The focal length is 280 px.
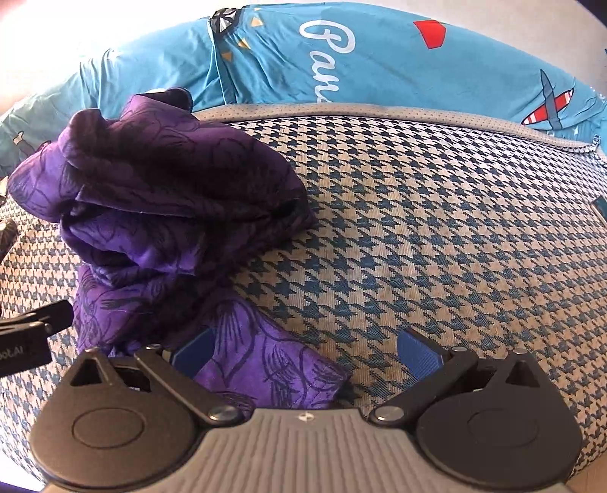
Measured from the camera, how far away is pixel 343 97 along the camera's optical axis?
1.266ft

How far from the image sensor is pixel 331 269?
0.242 meters

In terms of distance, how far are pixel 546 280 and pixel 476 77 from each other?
0.362m

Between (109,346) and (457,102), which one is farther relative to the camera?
(457,102)

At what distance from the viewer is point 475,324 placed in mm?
203

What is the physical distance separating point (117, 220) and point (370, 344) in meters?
0.205

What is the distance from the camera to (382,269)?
0.779 feet

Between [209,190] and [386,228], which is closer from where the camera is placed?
[209,190]

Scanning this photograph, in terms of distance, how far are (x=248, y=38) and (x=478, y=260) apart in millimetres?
425

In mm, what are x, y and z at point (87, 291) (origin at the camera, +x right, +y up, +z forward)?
(-185, -23, 188)

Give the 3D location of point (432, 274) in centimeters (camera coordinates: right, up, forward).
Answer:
(11.3, -0.9, 23.4)

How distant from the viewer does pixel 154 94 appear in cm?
21.5

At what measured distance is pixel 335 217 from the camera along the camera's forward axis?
0.882 feet

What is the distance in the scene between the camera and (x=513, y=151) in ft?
1.101

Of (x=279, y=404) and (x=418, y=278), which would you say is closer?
(x=279, y=404)

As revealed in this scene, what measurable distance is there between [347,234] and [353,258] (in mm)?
26

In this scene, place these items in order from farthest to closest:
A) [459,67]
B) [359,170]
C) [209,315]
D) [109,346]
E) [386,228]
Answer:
[459,67] → [359,170] → [386,228] → [209,315] → [109,346]

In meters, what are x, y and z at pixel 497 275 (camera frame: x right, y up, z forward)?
(0.187, -0.012, 0.228)

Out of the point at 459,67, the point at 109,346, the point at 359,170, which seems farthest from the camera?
the point at 459,67

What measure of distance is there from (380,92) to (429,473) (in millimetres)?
468

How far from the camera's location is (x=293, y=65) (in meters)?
0.350

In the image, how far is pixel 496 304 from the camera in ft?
0.693

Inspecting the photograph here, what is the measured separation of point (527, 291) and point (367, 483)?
0.276 metres
